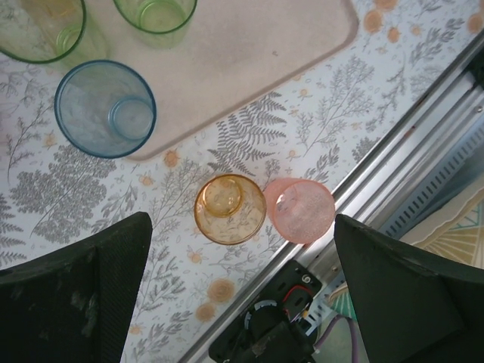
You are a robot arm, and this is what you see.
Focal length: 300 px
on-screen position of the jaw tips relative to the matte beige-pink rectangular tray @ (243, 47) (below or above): Below.
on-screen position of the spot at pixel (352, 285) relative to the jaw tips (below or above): Below.
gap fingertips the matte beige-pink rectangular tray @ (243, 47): 0.321 m.
